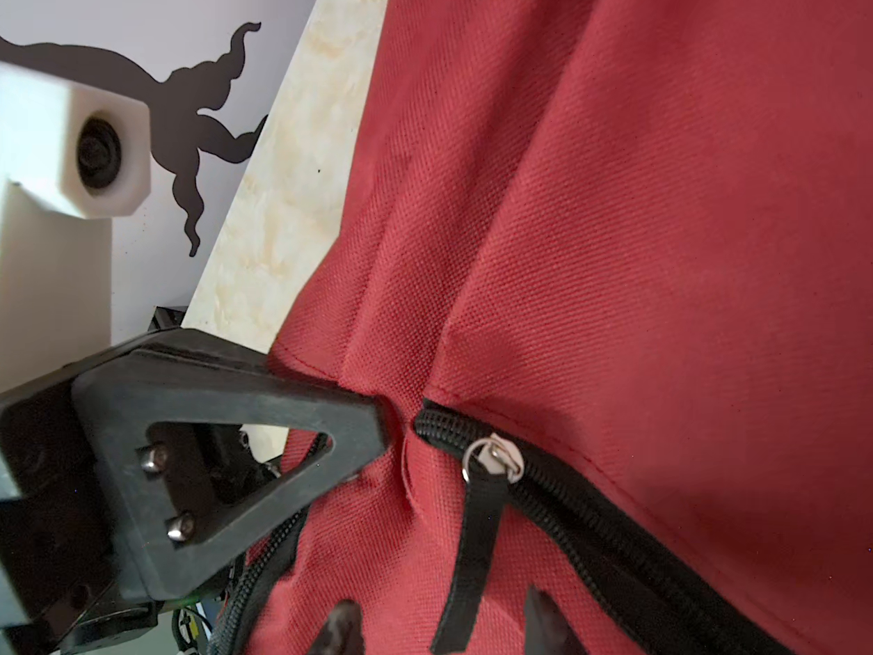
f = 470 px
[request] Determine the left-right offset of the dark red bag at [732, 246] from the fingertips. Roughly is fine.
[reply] right 7 cm
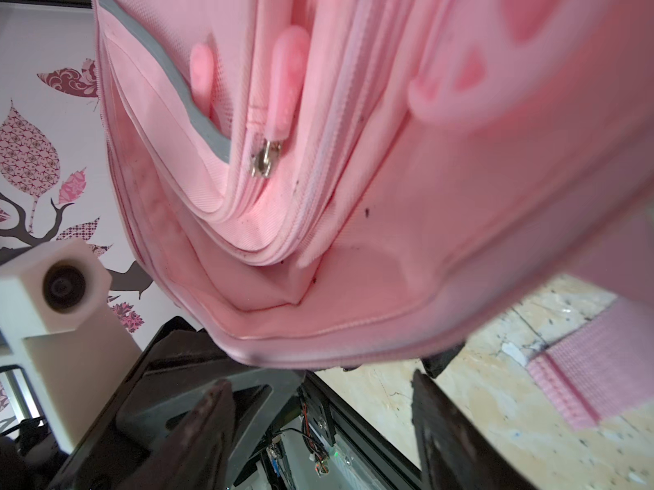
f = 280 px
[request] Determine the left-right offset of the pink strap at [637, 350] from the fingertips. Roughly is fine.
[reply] right 11 cm
